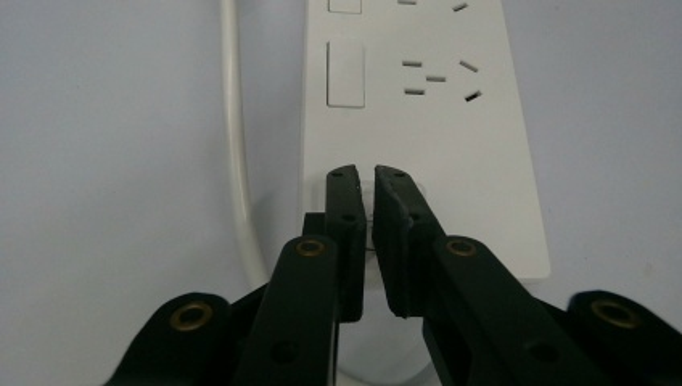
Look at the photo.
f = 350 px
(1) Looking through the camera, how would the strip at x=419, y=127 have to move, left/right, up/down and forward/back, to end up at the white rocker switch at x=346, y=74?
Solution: left 1.0 inches; up 0.8 inches; forward 0.2 inches
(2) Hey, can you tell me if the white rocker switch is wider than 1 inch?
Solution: no
